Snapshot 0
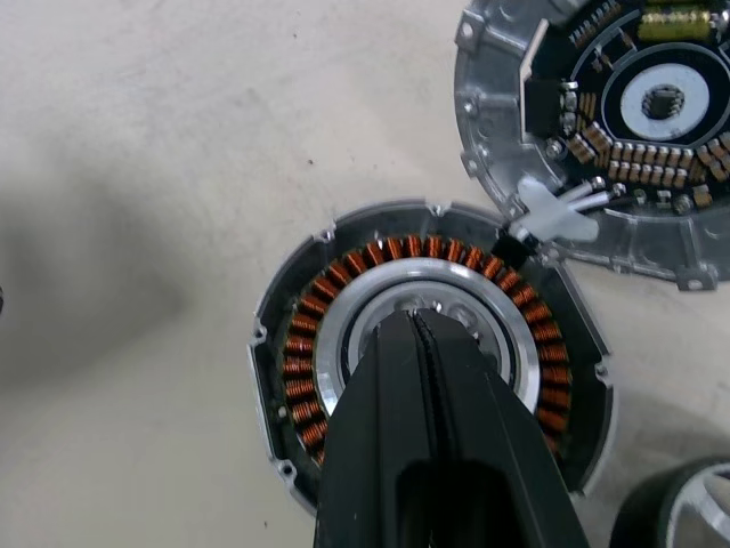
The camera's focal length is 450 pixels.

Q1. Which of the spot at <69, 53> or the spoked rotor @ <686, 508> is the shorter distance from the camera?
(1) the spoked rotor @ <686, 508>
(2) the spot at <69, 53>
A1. 1

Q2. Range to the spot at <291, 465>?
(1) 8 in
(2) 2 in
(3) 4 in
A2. 3

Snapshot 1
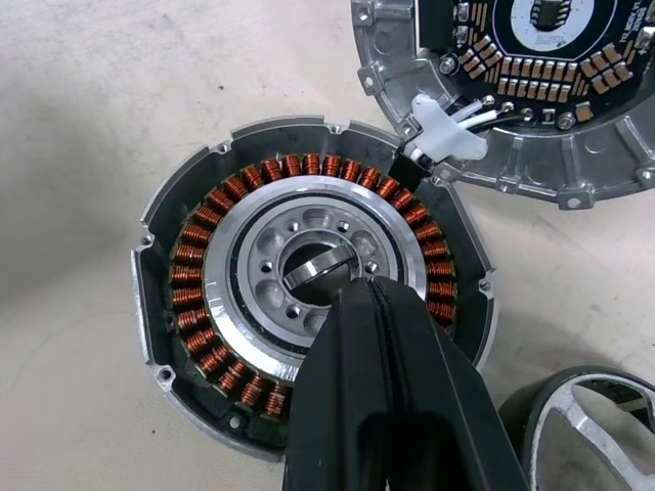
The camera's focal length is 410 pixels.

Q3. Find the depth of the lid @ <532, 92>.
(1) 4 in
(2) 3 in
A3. 1

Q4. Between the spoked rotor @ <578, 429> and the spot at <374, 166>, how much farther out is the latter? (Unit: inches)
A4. 1 in

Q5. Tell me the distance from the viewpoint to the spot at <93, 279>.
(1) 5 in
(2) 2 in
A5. 1

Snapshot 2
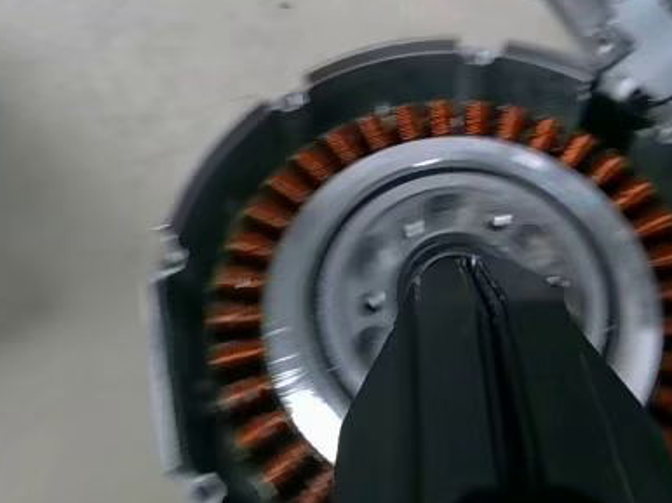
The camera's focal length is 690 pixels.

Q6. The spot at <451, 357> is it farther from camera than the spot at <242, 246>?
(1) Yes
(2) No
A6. 2

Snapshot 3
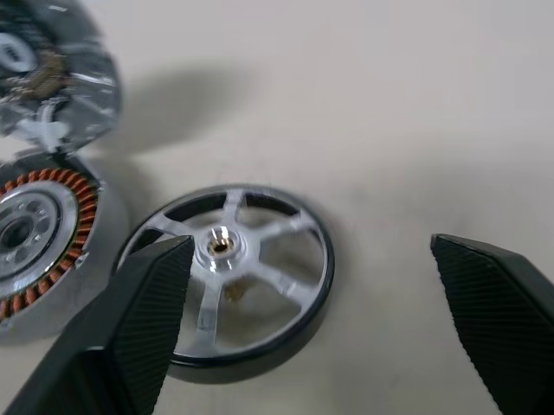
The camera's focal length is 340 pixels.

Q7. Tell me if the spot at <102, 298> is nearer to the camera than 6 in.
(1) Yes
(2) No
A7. 1

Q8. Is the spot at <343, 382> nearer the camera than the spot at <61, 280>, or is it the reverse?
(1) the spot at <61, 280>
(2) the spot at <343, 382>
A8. 2

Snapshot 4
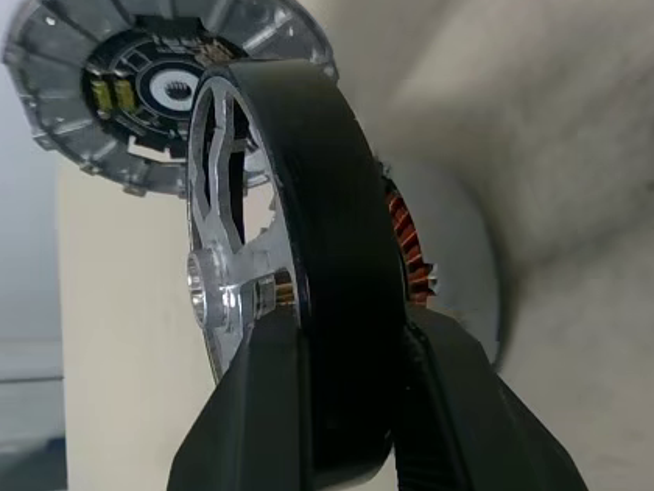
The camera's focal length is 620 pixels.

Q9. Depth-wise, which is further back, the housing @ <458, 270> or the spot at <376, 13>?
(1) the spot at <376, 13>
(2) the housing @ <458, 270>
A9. 1

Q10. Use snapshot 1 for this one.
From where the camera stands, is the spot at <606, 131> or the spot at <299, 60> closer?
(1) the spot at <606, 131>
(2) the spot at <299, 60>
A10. 1

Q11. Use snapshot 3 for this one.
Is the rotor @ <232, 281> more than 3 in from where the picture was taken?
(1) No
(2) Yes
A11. 2

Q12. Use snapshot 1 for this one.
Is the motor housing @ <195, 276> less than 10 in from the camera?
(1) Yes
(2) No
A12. 1

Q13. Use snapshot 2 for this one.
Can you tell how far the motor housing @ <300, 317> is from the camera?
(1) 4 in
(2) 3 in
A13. 1

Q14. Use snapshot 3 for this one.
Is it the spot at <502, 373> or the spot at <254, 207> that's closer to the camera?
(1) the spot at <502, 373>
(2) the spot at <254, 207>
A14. 1

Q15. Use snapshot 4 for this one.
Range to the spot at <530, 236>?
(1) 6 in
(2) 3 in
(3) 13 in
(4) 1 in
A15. 1

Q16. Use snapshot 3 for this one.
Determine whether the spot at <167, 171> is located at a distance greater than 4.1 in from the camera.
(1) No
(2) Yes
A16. 2

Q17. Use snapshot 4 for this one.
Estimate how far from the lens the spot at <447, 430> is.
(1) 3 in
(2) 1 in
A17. 1

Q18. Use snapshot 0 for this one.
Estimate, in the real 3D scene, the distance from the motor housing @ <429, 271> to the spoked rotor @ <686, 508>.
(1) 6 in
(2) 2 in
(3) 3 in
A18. 3

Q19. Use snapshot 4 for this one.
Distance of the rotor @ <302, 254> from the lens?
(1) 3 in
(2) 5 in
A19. 1

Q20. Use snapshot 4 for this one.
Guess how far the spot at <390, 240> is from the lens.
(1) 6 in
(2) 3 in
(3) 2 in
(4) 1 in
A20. 2

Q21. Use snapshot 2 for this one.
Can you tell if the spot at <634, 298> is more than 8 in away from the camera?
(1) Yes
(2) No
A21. 2

